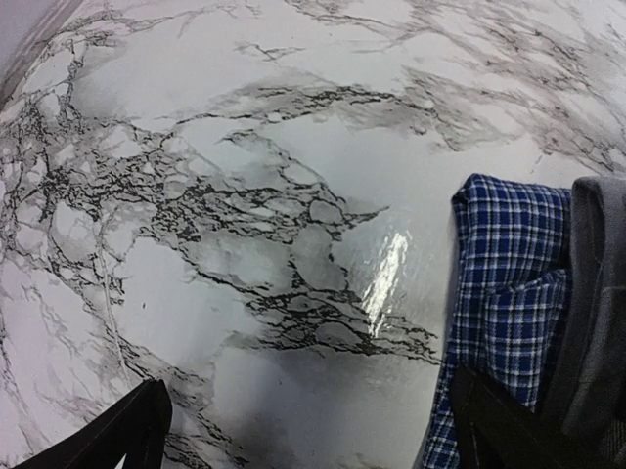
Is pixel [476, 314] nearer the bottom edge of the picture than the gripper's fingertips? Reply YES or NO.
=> NO
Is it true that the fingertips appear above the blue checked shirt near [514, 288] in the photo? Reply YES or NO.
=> NO
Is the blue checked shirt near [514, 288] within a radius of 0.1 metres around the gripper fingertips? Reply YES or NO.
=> YES
